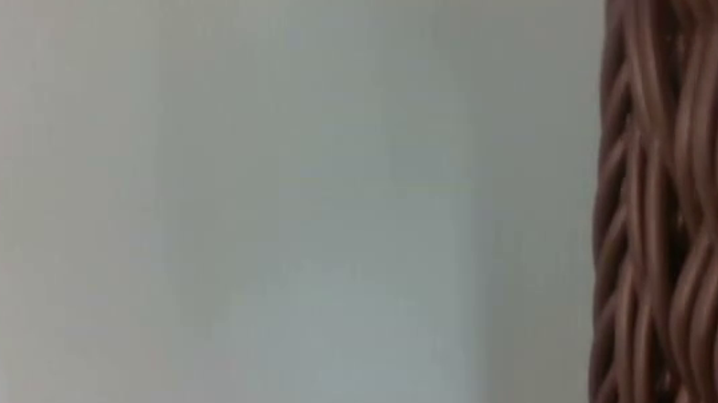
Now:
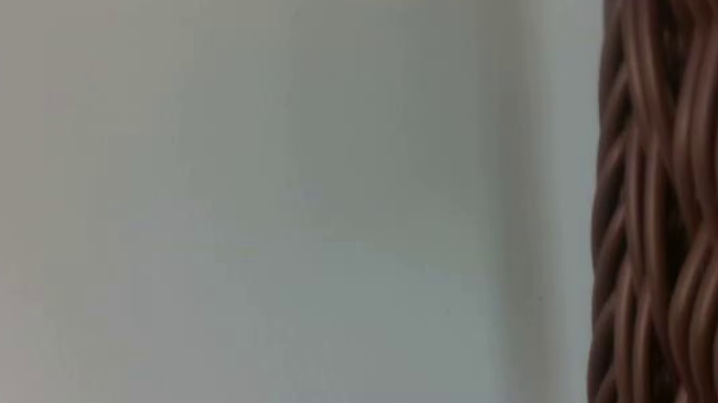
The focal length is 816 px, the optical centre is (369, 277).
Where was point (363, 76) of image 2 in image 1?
[177, 67]
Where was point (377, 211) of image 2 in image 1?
[207, 262]
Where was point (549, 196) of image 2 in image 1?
[449, 226]
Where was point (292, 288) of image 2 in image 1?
[80, 383]
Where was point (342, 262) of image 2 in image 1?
[156, 338]
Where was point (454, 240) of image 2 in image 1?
[322, 295]
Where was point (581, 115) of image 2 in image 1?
[490, 116]
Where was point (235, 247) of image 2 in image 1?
out of view
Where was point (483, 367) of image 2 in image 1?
out of view
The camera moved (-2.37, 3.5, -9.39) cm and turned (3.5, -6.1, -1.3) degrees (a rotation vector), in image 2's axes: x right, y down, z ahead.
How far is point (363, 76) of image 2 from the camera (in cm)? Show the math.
In image 1: (177, 67)
Lens distortion: small
Without the rotation = (177, 67) rotated by (-3.5, 6.1, 1.3) degrees = (273, 120)
Shift in x = 273 - 363 = -90 px
Pixels from centre = 273 - 369 = -96 px
Depth = (focal length * move right - pixels from centre * move ahead) / shift = (816 * (-2.37) - (-96) * (-9.39)) / (-90) = (-1933.92 - 901.44) / (-90) = -2835.36 / (-90) = 31.5 cm
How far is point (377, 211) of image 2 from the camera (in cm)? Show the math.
In image 1: (207, 262)
Lens distortion: small
Without the rotation = (207, 262) rotated by (-3.5, 6.1, 1.3) degrees = (296, 309)
Shift in y = 309 - 211 = 98 px
Pixels from centre = 309 - 277 = 32 px
Depth = (focal length * move down - pixels from centre * move ahead) / shift = (816 * 3.5 - 32 * (-9.39)) / 98 = (2856 - (-300.48)) / 98 = 3156.48 / 98 = 32.2 cm
